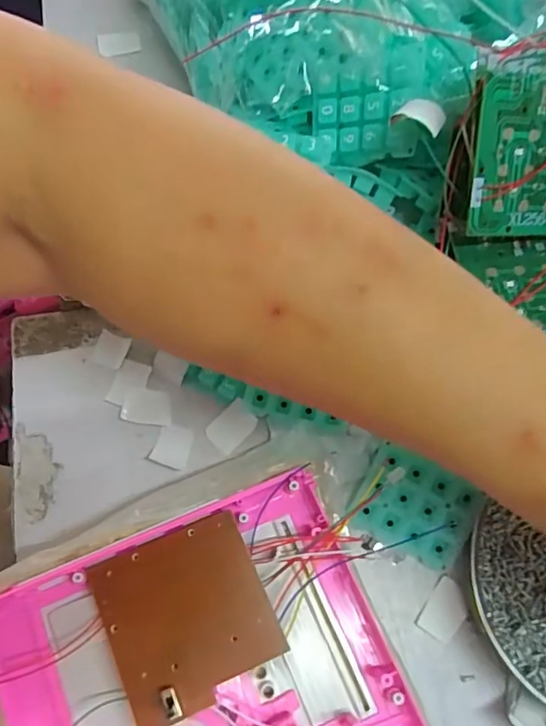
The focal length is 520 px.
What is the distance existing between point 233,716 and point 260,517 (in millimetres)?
86

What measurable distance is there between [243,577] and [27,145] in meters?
0.189

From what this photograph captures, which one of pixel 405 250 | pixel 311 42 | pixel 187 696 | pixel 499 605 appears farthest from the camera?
pixel 311 42

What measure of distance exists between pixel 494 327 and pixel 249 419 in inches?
5.97

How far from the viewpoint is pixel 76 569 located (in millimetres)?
227

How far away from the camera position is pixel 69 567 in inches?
8.90

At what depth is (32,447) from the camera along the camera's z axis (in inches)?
11.24

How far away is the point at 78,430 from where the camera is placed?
0.290 meters

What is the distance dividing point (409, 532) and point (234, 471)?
0.100 metres

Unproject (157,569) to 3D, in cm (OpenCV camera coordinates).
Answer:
(-5.4, 9.7, 23.1)

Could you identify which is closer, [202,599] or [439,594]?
[202,599]

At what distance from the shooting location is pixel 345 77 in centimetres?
29.4

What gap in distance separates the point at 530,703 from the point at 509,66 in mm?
293

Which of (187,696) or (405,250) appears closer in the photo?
(405,250)

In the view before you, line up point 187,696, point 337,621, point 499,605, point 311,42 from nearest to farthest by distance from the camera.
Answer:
1. point 187,696
2. point 337,621
3. point 499,605
4. point 311,42

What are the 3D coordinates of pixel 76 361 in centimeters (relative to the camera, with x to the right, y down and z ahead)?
(-11.8, 0.1, 30.4)

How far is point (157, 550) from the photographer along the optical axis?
234 mm

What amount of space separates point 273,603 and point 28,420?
0.172 m

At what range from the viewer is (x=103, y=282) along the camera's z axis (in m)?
0.174

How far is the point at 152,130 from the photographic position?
0.515ft

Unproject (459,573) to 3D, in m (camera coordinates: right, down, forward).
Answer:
(0.097, 0.111, 0.271)

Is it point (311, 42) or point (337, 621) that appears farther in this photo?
point (311, 42)

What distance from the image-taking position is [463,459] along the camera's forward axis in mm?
175
